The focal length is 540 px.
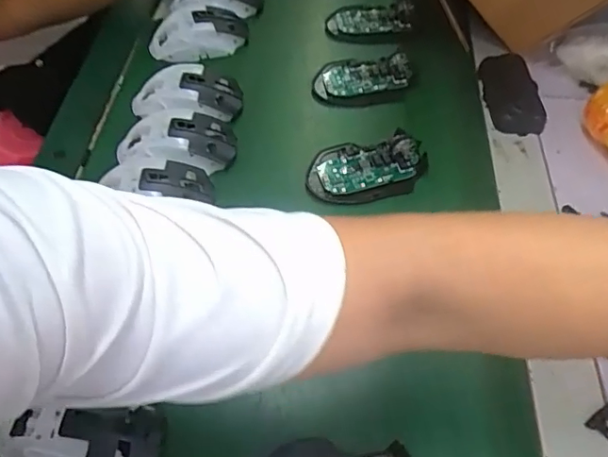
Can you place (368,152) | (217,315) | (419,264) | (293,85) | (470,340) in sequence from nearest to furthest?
(217,315)
(419,264)
(470,340)
(368,152)
(293,85)

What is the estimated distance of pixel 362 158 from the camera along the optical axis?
52.2 cm

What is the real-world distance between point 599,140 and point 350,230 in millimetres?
370

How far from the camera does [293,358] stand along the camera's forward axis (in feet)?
0.769

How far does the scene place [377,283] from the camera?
0.860ft

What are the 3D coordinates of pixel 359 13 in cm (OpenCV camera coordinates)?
(6.7, -25.9, 64.8)

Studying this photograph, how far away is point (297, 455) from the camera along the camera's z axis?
1.207 feet

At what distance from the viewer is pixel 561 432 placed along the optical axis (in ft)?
1.235

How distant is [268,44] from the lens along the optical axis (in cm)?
66.2

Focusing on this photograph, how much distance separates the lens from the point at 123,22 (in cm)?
64.5

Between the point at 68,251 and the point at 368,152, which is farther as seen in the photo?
the point at 368,152

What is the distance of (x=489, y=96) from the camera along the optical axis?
0.571m

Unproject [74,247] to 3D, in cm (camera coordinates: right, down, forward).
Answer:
(-8.5, 0.7, 20.0)

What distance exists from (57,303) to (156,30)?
1.720 feet

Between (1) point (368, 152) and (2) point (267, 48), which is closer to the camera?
(1) point (368, 152)

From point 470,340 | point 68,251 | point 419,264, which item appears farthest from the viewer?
point 470,340

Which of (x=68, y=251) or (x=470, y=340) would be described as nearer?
(x=68, y=251)

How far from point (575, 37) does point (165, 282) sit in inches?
21.39

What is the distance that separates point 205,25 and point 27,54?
260 millimetres

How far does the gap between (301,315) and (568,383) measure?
0.267 metres

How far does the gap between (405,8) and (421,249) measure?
1.523 ft

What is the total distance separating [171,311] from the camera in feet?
0.712

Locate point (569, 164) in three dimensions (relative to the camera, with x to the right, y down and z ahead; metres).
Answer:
(0.265, -0.063, 0.536)
